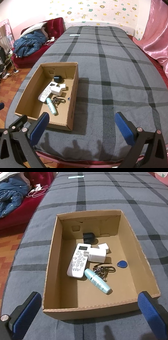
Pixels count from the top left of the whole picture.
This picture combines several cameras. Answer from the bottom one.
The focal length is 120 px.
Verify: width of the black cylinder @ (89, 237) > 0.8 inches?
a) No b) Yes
b)
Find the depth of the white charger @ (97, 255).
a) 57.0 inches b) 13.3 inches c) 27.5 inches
b)
